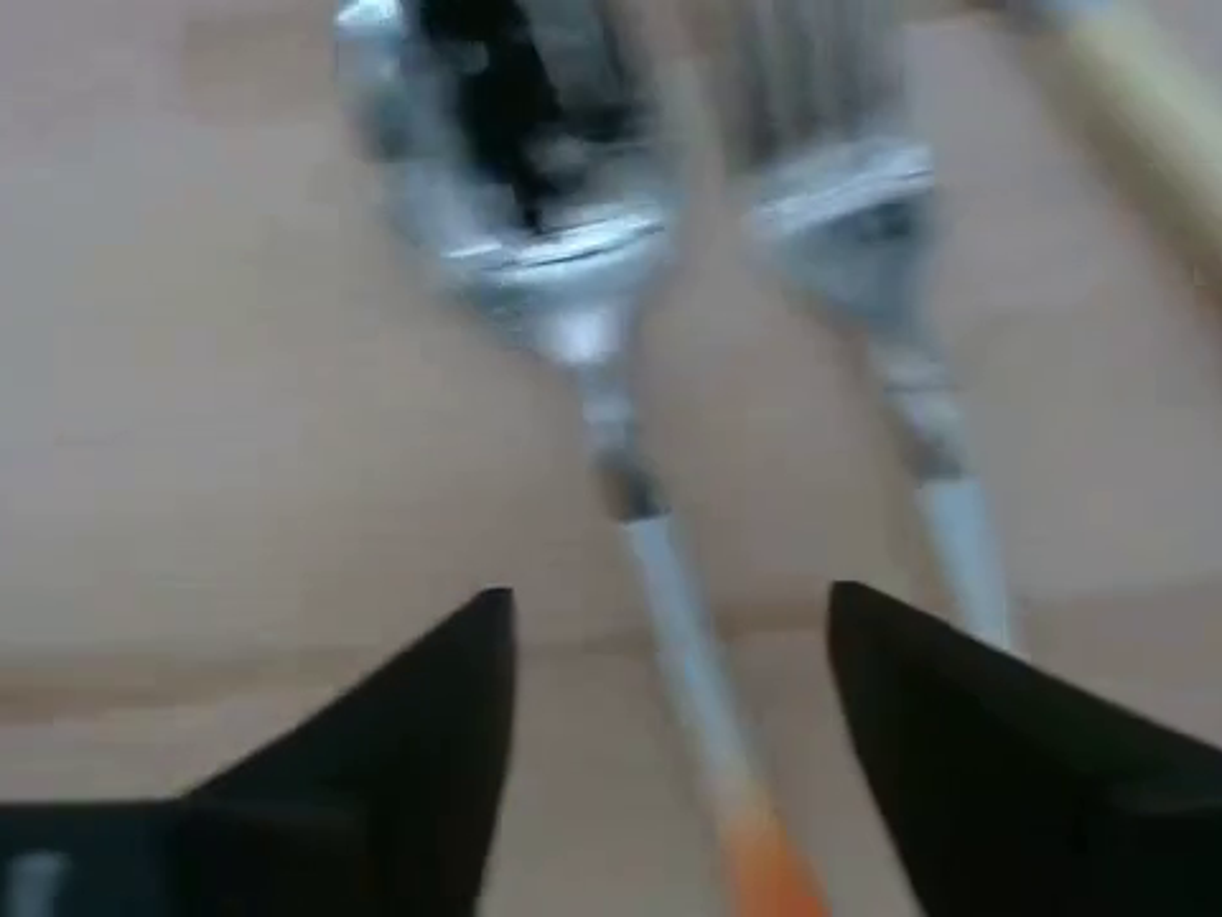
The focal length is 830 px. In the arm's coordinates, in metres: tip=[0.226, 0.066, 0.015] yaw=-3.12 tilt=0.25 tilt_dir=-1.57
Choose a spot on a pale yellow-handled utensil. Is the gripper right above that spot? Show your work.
Pale yellow-handled utensil: at (1220, 177)
Where the gripper would land: (650, 565)
Gap right in the image ≈ 0.093 m
Gap up in the image ≈ 0.063 m
Image right, in the arm's axes = (cos(yaw), sin(yaw)) = (cos(-3.12), sin(-3.12)) = (-1.000, -0.022)
Image up, in the arm's axes = (-sin(yaw), cos(yaw)) = (0.022, -1.000)
Move = gap right × image right + gap up × image up = 0.093 × (-1.000, -0.022) + 0.063 × (0.022, -1.000) = (-0.092, -0.065) m
Target = tip + move = (0.226, 0.066) + (-0.092, -0.065) = (0.134, 0.001) m
Distance to move = √((-0.092)² + (-0.065)²) = 0.113 m
Lined up (within 0.02 m)? 0.113 ≥ 0.02, so no
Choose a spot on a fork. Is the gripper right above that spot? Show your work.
Fork: at (874, 243)
Where the gripper would land: (650, 565)
Gap right in the image ≈ 0.036 m
Gap up in the image ≈ 0.052 m
Image right, in the arm's axes = (cos(yaw), sin(yaw)) = (cos(-3.12), sin(-3.12)) = (-1.000, -0.022)
Image up, in the arm's axes = (-sin(yaw), cos(yaw)) = (0.022, -1.000)
Move = gap right × image right + gap up × image up = 0.036 × (-1.000, -0.022) + 0.052 × (0.022, -1.000) = (-0.035, -0.053) m
Target = tip + move = (0.226, 0.066) + (-0.035, -0.053) = (0.191, 0.013) m
Distance to move = √((-0.035)² + (-0.053)²) = 0.064 m
Lined up (within 0.02 m)? 0.064 ≥ 0.02, so no
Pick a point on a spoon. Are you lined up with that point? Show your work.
Spoon: at (530, 217)
Where the gripper would land: (650, 565)
Gap right in the image ≈ -0.018 m
Gap up in the image ≈ 0.054 m
Image right, in the arm's axes = (cos(yaw), sin(yaw)) = (cos(-3.12), sin(-3.12)) = (-1.000, -0.022)
Image up, in the arm's axes = (-sin(yaw), cos(yaw)) = (0.022, -1.000)
Move = gap right × image right + gap up × image up = -0.018 × (-1.000, -0.022) + 0.054 × (0.022, -1.000) = (0.019, -0.054) m
Target = tip + move = (0.226, 0.066) + (0.019, -0.054) = (0.245, 0.012) m
Distance to move = √(0.019² + (-0.054)²) = 0.057 m
Lined up (within 0.02 m)? 0.057 ≥ 0.02, so no
